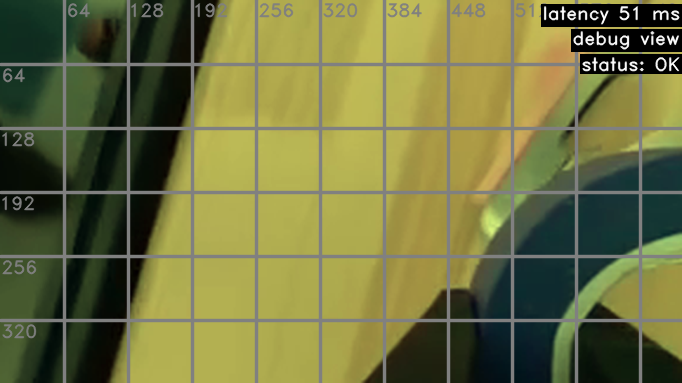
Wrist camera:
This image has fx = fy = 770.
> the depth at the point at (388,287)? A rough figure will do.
approx. 207 millimetres
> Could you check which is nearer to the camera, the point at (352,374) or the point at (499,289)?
the point at (499,289)
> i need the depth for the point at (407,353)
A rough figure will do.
approx. 83 millimetres
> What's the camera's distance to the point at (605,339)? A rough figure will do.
approx. 84 millimetres
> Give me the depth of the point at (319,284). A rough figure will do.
approx. 214 millimetres
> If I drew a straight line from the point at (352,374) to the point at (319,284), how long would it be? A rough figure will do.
approx. 26 millimetres
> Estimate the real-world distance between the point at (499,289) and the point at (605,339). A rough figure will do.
approx. 14 millimetres
